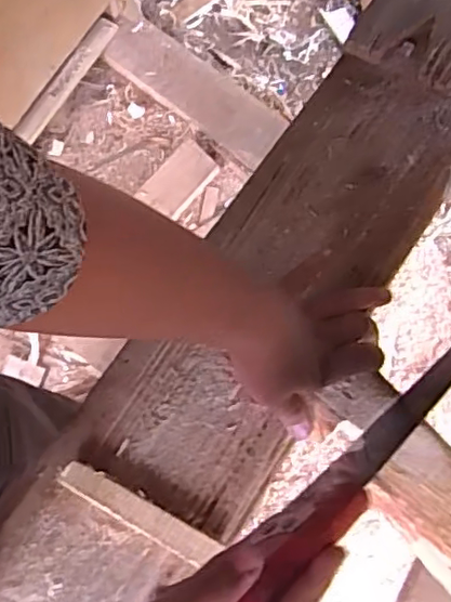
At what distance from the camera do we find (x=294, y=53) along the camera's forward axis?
1.480m

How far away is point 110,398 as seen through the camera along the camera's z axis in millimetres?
538

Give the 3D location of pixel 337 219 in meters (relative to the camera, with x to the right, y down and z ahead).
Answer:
(0.101, -0.074, 0.568)

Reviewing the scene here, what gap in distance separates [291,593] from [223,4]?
4.679 ft

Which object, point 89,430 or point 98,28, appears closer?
point 89,430

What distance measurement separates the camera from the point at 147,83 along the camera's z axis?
1.370 m

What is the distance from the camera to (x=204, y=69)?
54.50 inches

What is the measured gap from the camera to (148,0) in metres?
1.475

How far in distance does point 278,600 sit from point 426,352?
3.335ft

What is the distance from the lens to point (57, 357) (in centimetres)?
128.2

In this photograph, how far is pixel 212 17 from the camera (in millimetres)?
1485

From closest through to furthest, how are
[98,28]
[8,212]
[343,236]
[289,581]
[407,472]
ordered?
[8,212]
[289,581]
[407,472]
[343,236]
[98,28]

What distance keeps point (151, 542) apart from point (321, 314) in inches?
8.55

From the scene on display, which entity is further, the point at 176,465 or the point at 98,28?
the point at 98,28

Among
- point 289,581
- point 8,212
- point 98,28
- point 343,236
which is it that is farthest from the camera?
point 98,28

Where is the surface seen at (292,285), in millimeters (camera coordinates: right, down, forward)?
(54, -14, 519)

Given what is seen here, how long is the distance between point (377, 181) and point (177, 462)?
29.9cm

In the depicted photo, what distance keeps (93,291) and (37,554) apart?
0.295 metres

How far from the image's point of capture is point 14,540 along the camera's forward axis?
0.518 metres

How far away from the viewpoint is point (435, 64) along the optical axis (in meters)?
0.588

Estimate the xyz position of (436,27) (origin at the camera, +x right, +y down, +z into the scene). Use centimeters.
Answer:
(20.6, -26.6, 59.5)

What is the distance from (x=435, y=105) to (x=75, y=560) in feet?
1.642
